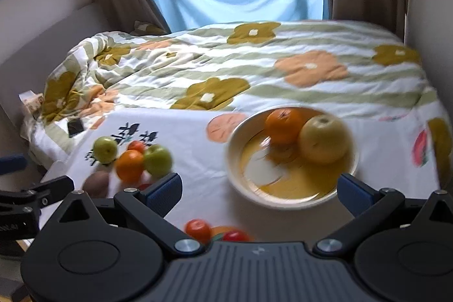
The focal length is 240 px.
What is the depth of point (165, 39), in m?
1.36
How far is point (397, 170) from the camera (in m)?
0.32
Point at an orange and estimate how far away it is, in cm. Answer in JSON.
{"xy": [283, 121], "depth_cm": 36.7}
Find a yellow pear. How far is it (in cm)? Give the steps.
Position in the image: (324, 139)
Endpoints: (300, 154), (346, 125)
Apparent size = sqrt((346 - 300)**2 + (154 - 125)**2) = 54 px
Physical size ~ 7.7 cm
Distance from the camera = focal length * physical size / apparent size = 240 * 7.7 / 54 = 34.2 cm
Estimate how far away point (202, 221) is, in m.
0.28
